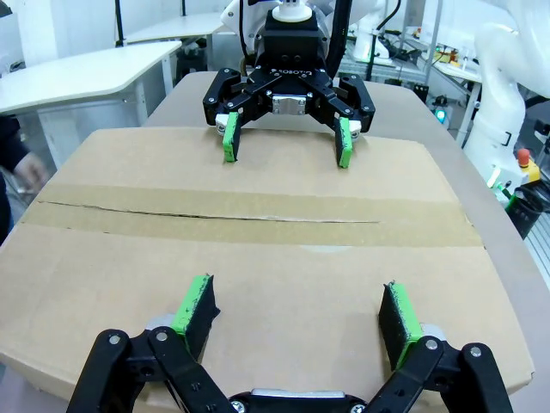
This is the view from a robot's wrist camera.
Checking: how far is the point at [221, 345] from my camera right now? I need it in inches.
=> Around 5.0 in.
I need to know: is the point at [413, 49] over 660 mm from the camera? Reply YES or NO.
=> YES.
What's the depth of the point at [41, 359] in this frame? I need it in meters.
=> Around 0.108 m.
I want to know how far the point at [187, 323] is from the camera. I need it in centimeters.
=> Around 10.2 cm.
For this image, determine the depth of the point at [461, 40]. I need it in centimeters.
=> Around 135.0 cm.
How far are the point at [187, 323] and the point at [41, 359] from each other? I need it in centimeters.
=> Around 9.0 cm.
